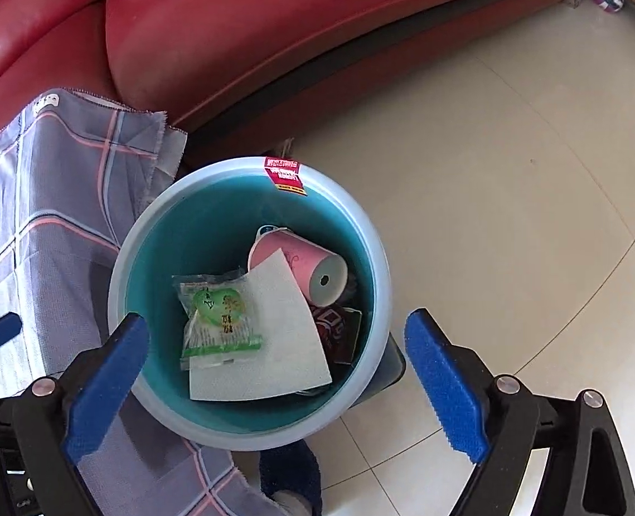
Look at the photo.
Compute the depth of the surface at (110,233) in camera coordinates. Round it.
=> around 0.34 m
Compute the depth of the surface at (498,63) in camera coordinates. Round it.
=> around 0.74 m
Compute the depth of the surface at (92,150) in camera coordinates. Round it.
=> around 0.37 m
Compute the depth of the surface at (493,155) in camera coordinates. Round it.
=> around 0.69 m
Compute the depth of the surface at (214,9) in camera coordinates. Round it.
=> around 0.39 m
Compute the depth of the surface at (281,271) in camera coordinates. Round it.
=> around 0.32 m
